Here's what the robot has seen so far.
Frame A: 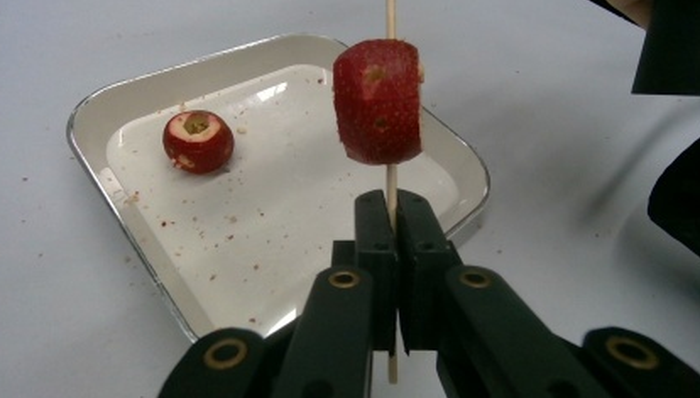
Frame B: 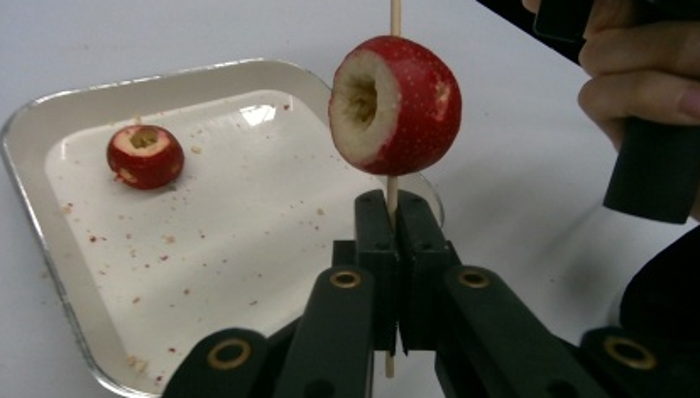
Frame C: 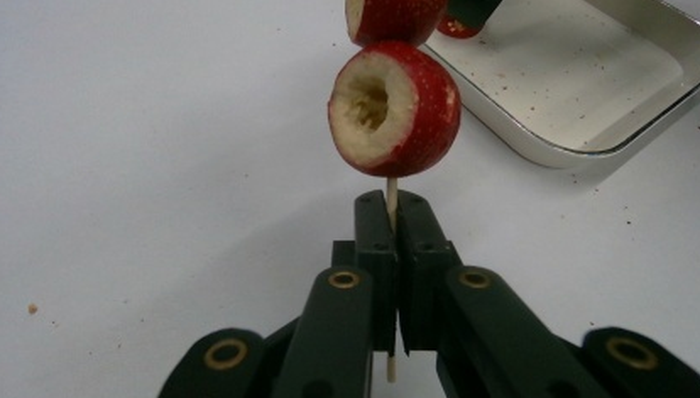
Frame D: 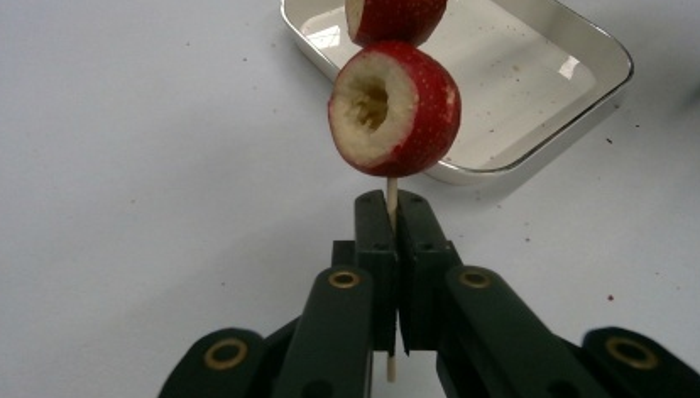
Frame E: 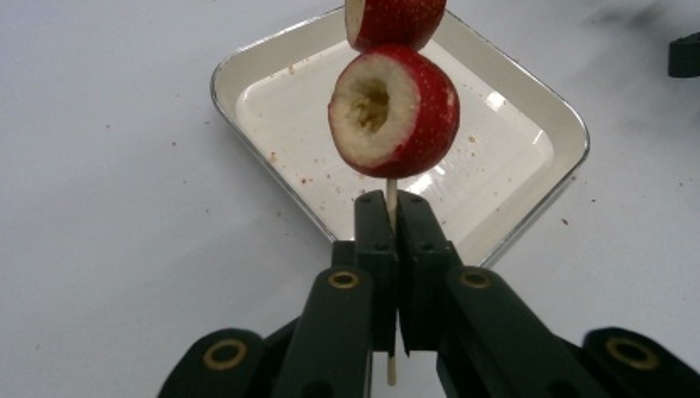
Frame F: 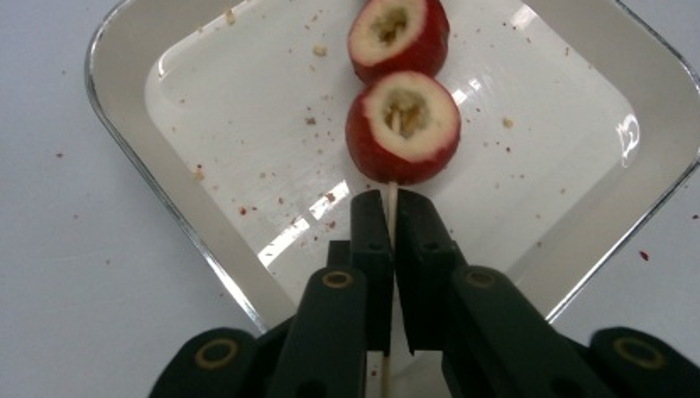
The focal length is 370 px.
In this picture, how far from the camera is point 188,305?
10.8 centimeters
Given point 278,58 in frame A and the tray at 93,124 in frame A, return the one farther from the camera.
point 278,58 in frame A
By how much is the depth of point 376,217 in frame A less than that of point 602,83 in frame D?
11.7 centimeters
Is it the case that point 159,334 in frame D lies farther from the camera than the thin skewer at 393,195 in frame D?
yep
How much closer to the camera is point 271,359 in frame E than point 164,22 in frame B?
19.4 centimeters
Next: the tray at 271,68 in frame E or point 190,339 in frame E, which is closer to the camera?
point 190,339 in frame E
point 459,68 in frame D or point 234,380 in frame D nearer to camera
point 234,380 in frame D
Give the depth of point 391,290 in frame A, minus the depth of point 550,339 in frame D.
2.2 centimeters
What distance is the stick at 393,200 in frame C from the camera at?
9.3 centimeters
